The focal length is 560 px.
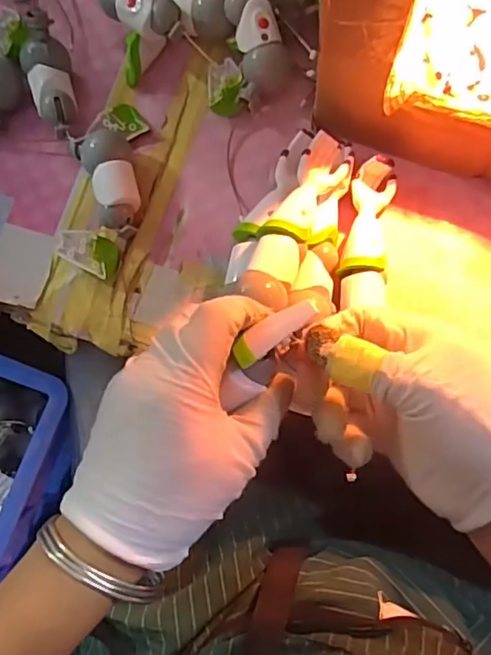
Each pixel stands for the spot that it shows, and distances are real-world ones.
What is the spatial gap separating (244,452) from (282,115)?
278 mm

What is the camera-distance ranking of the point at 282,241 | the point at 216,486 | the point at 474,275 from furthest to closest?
the point at 474,275 > the point at 282,241 > the point at 216,486

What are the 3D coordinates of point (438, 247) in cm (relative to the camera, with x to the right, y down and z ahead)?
(13.8, -5.7, 40.4)

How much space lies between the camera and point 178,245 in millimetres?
420

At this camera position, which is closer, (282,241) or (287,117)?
(282,241)

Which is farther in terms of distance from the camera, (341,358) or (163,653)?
(163,653)

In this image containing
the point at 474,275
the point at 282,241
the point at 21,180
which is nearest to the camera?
the point at 282,241

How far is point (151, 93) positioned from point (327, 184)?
169mm

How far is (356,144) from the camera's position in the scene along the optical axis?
41.7 cm

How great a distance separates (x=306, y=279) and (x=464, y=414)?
0.528ft

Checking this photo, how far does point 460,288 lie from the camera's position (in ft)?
1.29

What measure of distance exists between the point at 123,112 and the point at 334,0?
0.610 feet

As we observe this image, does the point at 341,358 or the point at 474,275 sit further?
the point at 474,275

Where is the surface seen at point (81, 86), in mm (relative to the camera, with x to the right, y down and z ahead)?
(-129, -190, 454)

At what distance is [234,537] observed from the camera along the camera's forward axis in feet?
1.51

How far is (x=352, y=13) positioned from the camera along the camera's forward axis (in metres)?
0.32

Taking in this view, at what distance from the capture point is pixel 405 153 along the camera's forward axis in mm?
400

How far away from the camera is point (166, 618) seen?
0.41 meters

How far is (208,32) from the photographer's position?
1.443 feet

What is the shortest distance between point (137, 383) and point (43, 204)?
0.802 ft

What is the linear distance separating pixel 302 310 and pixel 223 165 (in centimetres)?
20.4

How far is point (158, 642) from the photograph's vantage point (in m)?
0.40

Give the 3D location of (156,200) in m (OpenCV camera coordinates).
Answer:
(-0.066, -0.094, 0.427)
